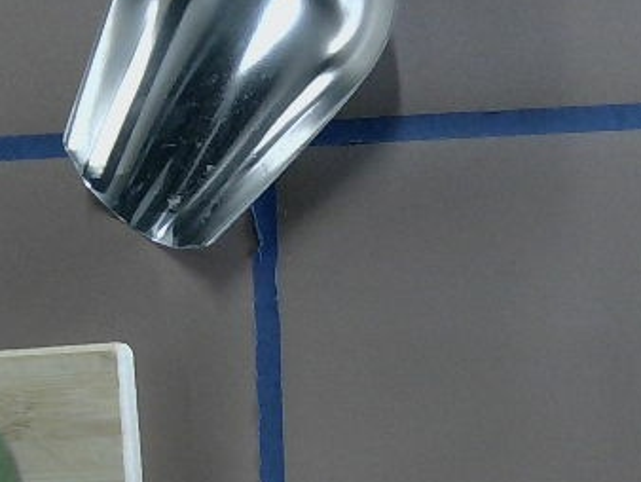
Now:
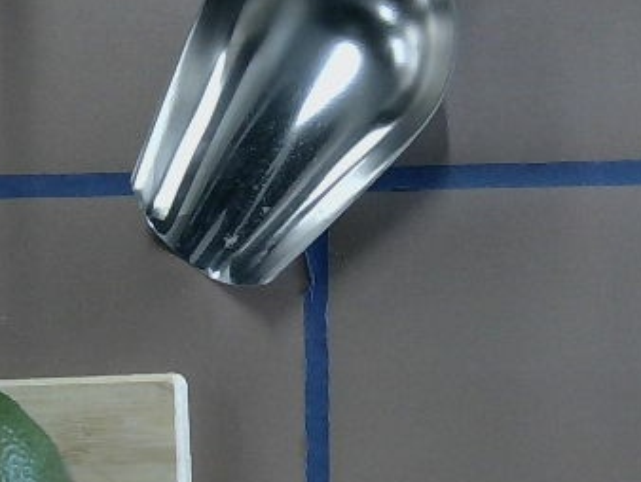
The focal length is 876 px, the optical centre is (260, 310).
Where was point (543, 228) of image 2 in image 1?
[501, 180]
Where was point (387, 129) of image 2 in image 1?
[331, 78]
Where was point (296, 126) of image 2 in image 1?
[238, 77]
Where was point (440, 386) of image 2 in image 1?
[397, 348]
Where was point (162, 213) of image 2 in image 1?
[97, 172]
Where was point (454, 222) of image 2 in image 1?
[407, 177]
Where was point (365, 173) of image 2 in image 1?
[308, 126]
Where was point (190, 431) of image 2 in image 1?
[137, 403]
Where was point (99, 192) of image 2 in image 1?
[37, 154]
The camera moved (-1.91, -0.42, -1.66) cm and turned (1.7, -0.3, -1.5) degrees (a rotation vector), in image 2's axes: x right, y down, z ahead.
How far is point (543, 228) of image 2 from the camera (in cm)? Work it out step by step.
In image 1: (501, 180)
Lens distortion: small
Corrected for the turn = (501, 180) rotated by (-1.7, 0.3, 1.5) degrees = (508, 213)
Disparity in x = 508 − 543 = -35 px
Pixels from centre = 508 − 260 = 248 px
Depth = (focal length × move right − pixels from centre × move ahead) / disparity = (876 × (-1.91) − 248 × (-1.66)) / (-35) = (-1673.16 − (-411.68)) / (-35) = -1261.48 / (-35) = 36.0 cm
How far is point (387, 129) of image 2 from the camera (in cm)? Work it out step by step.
In image 1: (331, 78)
Lens distortion: small
Corrected for the turn = (331, 78) rotated by (-1.7, 0.3, 1.5) degrees = (341, 107)
Disparity in x = 341 − 387 = -46 px
Pixels from centre = 341 − 260 = 81 px
Depth = (focal length × move right − pixels from centre × move ahead) / disparity = (876 × (-1.91) − 81 × (-1.66)) / (-46) = (-1673.16 − (-134.46)) / (-46) = -1538.7 / (-46) = 33.5 cm
